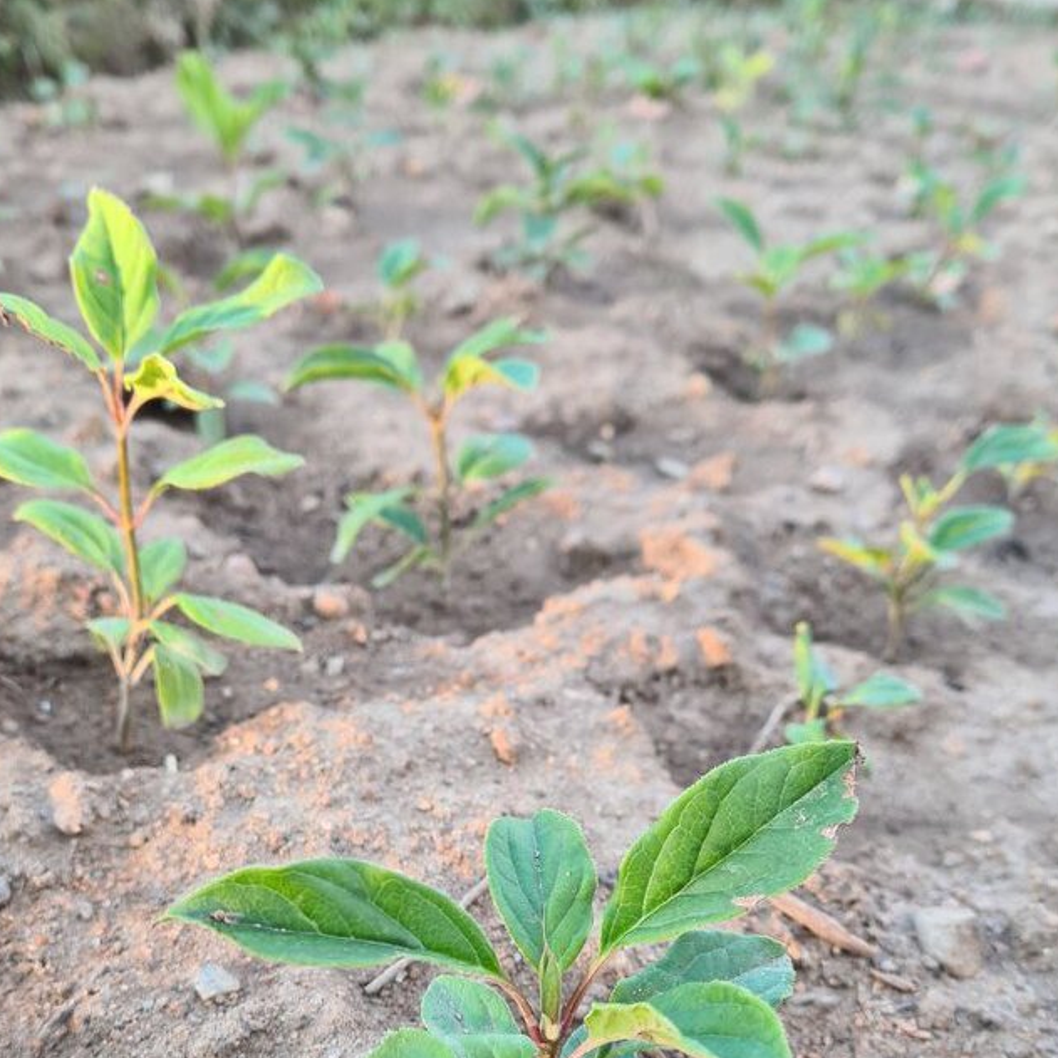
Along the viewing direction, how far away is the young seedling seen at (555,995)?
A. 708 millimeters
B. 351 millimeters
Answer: B.
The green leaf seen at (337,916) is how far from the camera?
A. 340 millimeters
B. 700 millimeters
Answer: A.
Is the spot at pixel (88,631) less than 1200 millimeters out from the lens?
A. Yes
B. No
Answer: A.
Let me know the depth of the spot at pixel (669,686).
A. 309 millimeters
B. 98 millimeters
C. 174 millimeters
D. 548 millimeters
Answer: D.
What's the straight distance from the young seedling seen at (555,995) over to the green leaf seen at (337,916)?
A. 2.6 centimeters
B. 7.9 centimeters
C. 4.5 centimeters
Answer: C.
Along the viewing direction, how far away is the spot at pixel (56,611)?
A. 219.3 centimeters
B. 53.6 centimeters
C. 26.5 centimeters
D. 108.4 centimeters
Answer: B.
